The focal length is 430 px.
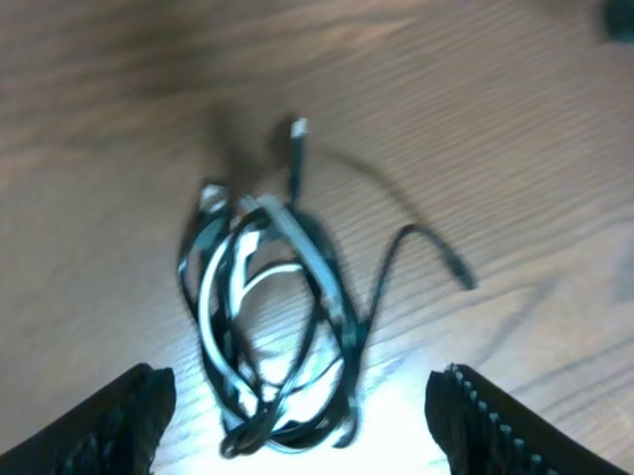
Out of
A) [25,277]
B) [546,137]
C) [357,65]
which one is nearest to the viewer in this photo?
[25,277]

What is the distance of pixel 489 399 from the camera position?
78 millimetres

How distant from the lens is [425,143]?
26.1 cm

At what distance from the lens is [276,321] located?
0.249 metres

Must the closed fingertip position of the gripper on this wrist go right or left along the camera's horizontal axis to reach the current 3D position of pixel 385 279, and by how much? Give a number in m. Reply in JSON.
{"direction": "right", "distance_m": 0.045}

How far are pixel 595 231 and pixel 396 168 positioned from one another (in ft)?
0.472

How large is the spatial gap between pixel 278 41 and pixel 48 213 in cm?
15.7

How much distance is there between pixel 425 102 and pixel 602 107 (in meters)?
0.124

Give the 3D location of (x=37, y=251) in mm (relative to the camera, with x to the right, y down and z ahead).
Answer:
(-149, 7, 222)

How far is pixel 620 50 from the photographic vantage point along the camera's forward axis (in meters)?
0.285

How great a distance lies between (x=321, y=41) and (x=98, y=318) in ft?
0.655

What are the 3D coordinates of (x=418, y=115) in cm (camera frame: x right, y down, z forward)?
(6.1, -7.3, 26.0)

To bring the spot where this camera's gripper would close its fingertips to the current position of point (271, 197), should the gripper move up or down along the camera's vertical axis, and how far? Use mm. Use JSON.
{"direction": "up", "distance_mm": 57}

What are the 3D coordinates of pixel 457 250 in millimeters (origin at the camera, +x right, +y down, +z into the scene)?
(87, 8, 269)

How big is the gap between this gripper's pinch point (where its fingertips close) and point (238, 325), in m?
0.154

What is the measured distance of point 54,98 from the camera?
0.723 feet

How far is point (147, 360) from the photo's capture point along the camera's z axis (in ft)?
0.773

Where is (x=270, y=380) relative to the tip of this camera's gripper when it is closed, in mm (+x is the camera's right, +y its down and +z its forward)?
(-24, 50, 154)

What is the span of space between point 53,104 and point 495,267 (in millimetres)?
272

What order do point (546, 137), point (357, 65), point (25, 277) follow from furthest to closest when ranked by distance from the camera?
point (546, 137), point (357, 65), point (25, 277)

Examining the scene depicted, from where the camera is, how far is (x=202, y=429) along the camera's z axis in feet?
0.798

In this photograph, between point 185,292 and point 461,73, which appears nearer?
point 185,292

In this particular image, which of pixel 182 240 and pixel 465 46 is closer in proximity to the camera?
pixel 182 240

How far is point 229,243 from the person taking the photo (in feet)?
0.740

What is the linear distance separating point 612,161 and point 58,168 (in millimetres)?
339

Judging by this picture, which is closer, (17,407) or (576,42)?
(17,407)

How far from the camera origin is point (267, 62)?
24.1 cm
